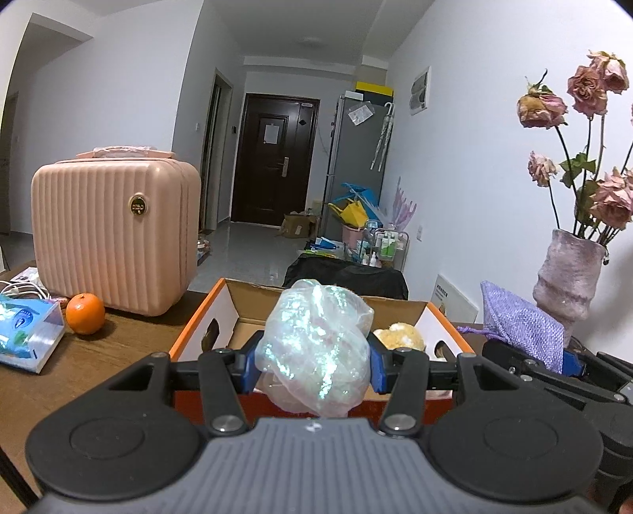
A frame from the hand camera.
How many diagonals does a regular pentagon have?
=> A regular pentagon has five diagonals.
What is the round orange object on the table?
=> An orange fruit
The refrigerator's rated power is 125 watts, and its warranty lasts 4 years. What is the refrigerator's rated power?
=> The refrigerator's rated power is 125 watts.
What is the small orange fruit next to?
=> The orange is next to the pink suitcase.
Could you estimate how far the open cardboard box at column 237, row 305 is from the camera?
=> About 44.0 cm.
between the hallway door at column 272, row 158 and the surface at column 544, row 377 which is further from camera
=> The hallway door at column 272, row 158.
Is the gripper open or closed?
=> Open
